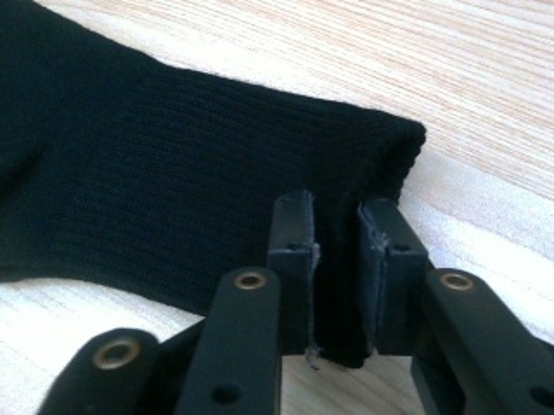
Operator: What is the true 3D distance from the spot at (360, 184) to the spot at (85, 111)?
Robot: around 10 cm
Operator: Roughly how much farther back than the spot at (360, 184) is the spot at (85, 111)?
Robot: around 4 cm
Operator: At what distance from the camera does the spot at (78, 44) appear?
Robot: around 15 cm
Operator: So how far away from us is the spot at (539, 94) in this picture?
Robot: around 13 cm
